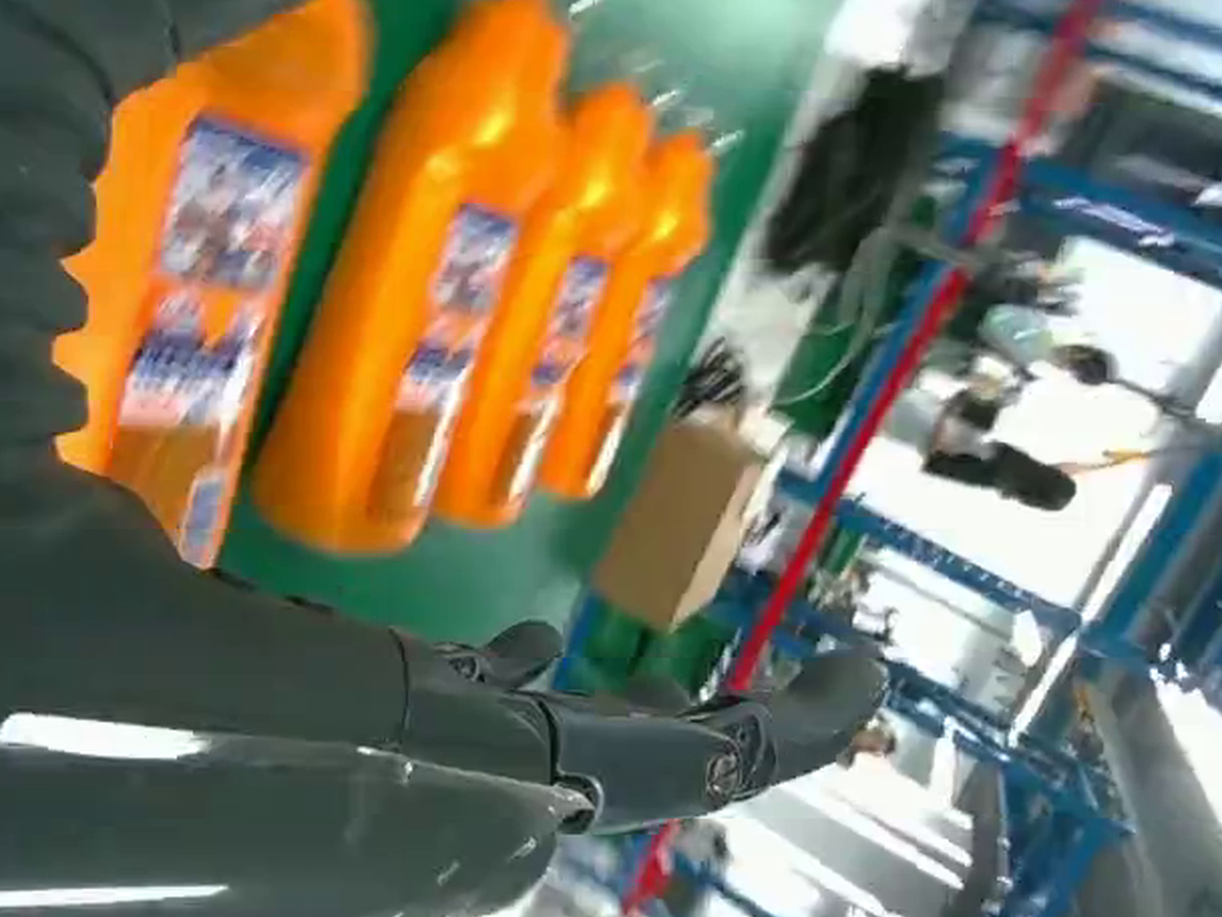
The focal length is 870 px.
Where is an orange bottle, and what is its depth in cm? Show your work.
Position in the image: (471, 141)
Endpoints: (346, 238), (496, 295)
Span in pixels = √((496 - 346)² + (295 - 238)²) = 160 px
True span ≈ 7.3 cm
Distance = focal length · true span / span in pixels = 870 · 7.3 / 160 = 39.7 cm
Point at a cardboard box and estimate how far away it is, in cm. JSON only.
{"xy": [660, 570], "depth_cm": 103.6}
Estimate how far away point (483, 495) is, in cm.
52.9
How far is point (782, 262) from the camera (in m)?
1.028
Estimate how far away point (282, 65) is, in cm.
27.1
